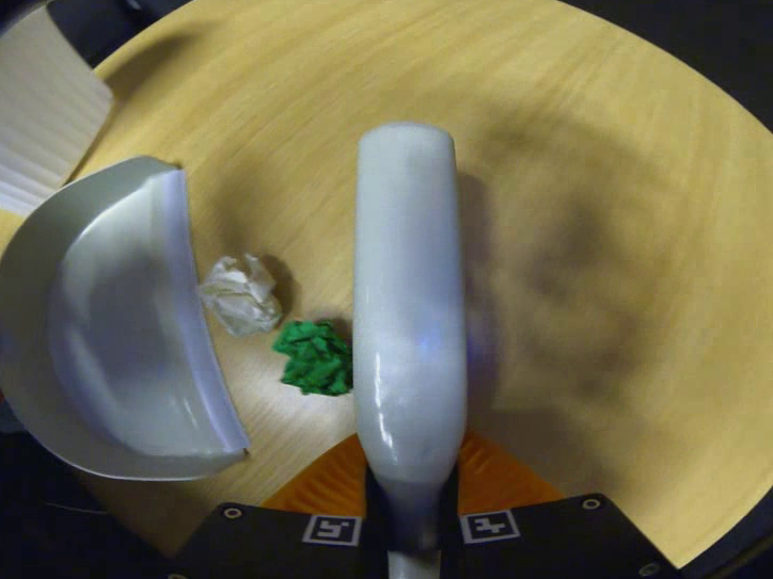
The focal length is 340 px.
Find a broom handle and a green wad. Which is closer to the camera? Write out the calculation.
Broom handle: at (408, 290), depth ≈ 10.0 cm
Green wad: at (315, 357), depth ≈ 14.2 cm
Depths: 10.0 < 14.2
Answer: broom handle
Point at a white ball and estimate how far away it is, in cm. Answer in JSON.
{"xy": [241, 293], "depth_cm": 15.4}
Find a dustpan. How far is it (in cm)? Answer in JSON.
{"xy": [109, 322], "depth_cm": 17.2}
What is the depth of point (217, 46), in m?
0.208
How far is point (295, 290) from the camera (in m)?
0.164
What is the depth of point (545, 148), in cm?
16.3
